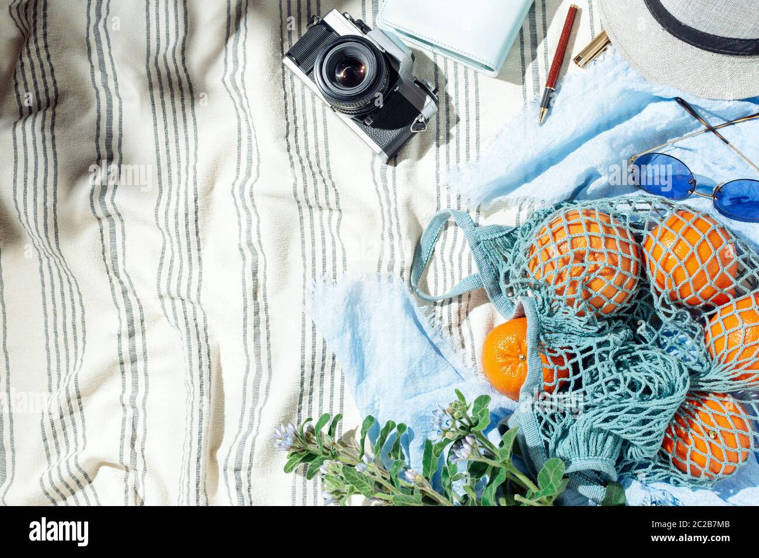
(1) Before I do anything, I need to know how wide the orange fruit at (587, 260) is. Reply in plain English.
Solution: To fit around the orange fruit at (587, 260), the fingers should spread 3.5 in.
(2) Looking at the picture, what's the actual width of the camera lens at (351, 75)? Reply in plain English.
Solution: The camera lens at (351, 75) measures 2.5 in across.
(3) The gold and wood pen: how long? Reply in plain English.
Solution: The length of the gold and wood pen is about 4.3 in.
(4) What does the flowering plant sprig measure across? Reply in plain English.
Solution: Side to side, the width of the flowering plant sprig is about 3.7 in.
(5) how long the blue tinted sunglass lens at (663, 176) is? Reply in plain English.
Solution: Lengthwise, the blue tinted sunglass lens at (663, 176) comes in at around 2.3 in.
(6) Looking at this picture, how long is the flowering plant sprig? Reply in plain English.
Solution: The longest side of the flowering plant sprig is approximately 10.7 in.
